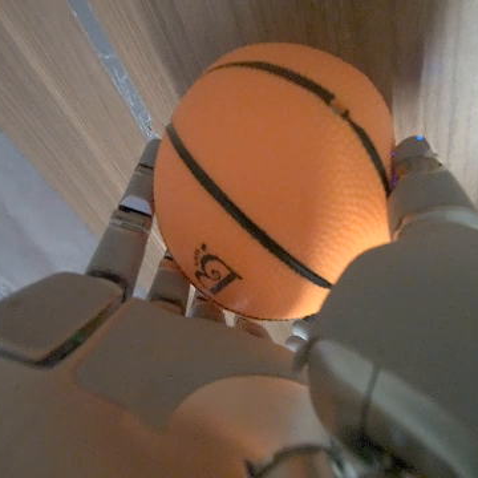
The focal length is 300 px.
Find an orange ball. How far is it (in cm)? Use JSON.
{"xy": [272, 167], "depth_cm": 9.4}
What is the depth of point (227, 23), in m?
0.15
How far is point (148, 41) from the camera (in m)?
0.18
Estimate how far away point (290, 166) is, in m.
0.09
